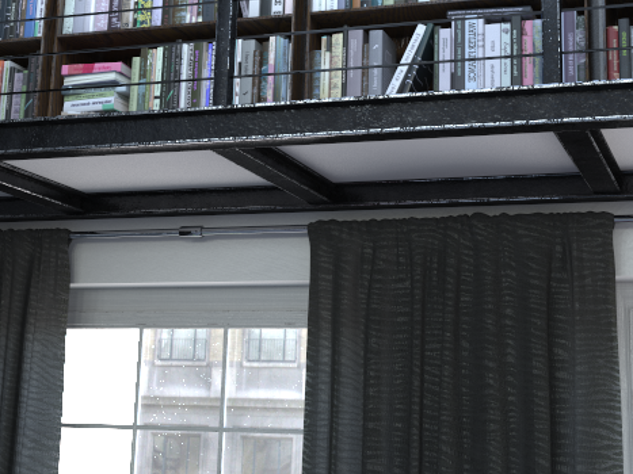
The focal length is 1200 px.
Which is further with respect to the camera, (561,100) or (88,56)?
(88,56)

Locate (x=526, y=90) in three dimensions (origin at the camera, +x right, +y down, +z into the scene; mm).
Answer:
(481, -336, 2721)

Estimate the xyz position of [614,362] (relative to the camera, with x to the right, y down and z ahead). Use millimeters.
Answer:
(845, 353, 3423)

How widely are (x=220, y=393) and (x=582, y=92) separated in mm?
1837

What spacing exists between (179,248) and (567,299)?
1305mm

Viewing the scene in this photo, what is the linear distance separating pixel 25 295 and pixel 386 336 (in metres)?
1.28

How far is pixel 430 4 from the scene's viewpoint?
3557 millimetres

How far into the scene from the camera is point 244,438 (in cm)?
400

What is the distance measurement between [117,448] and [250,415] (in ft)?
1.63

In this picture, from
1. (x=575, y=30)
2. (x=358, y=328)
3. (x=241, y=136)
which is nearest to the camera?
(x=241, y=136)

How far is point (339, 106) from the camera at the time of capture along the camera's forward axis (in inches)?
114

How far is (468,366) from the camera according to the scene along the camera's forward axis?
3548mm

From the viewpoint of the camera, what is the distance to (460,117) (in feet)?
9.17

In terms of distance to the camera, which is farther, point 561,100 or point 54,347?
point 54,347

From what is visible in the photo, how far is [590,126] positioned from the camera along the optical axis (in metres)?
2.71

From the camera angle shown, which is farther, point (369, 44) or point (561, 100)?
point (369, 44)

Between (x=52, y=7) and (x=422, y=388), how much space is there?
179 centimetres

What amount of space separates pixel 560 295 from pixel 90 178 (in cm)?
151

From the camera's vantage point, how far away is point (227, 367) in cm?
404

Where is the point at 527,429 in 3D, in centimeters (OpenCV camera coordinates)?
(60, 54, 342)

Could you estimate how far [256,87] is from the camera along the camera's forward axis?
146 inches

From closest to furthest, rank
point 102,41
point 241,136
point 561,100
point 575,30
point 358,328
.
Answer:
point 561,100 < point 241,136 < point 575,30 < point 358,328 < point 102,41

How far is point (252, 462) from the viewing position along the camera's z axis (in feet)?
13.0
